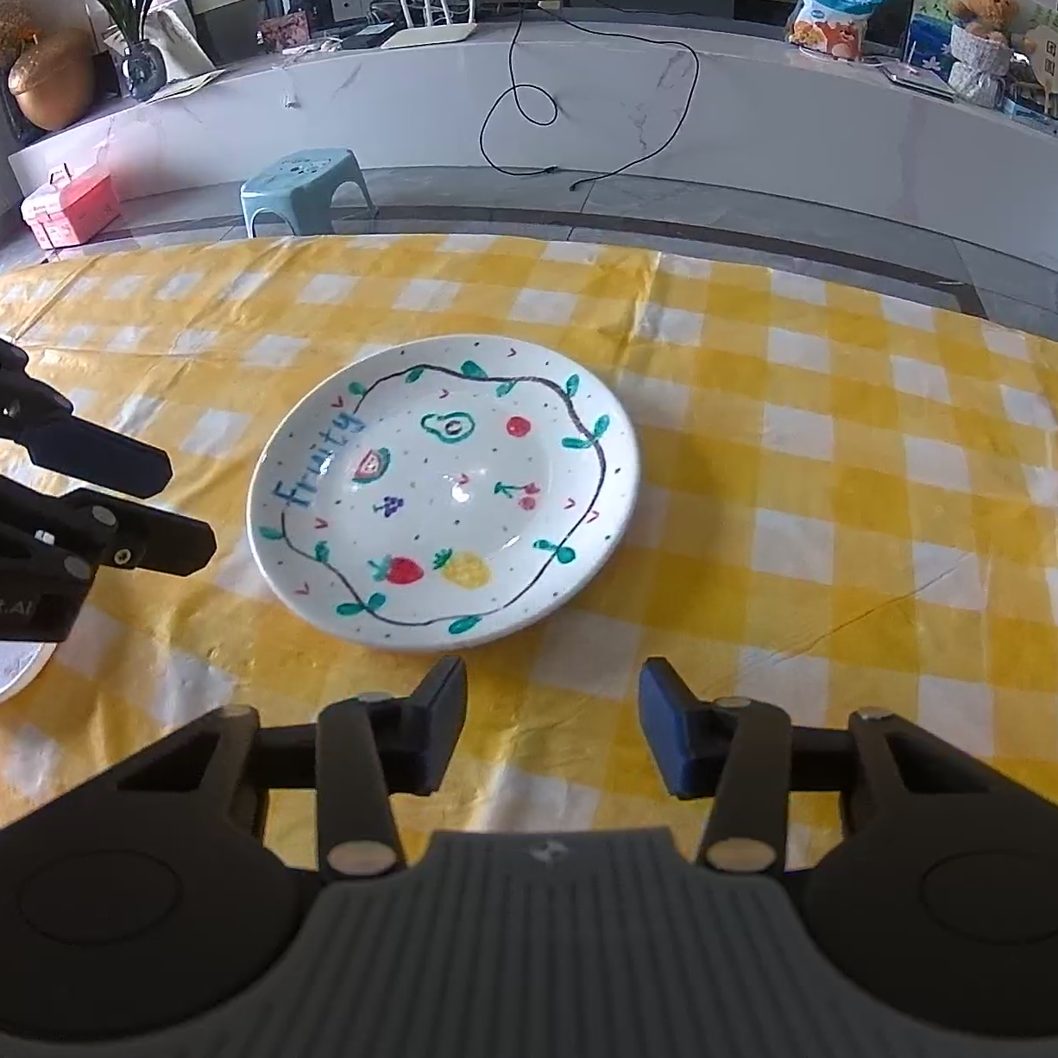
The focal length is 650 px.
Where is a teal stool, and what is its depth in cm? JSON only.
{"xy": [297, 191], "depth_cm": 103.3}
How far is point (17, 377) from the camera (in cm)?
13.8
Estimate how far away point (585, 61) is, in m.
1.08
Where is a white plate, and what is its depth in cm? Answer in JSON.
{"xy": [436, 499], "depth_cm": 23.9}
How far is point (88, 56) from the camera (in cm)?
127.7
